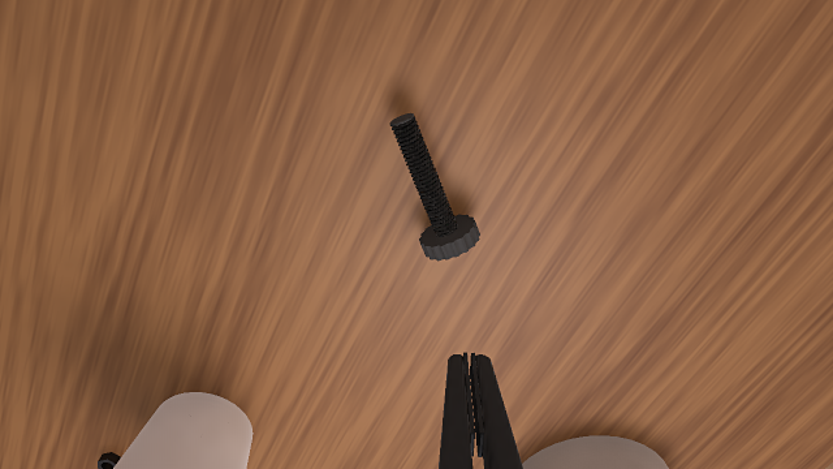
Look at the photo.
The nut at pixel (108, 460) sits 25.6 cm from the gripper's fingertips.
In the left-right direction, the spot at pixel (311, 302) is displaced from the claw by 6.2 cm left.
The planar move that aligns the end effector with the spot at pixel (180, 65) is 10.1 cm left and 4.5 cm up.
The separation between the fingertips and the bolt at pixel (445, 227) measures 9.8 cm.
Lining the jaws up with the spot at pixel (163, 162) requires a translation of 11.5 cm left and 0.8 cm up.
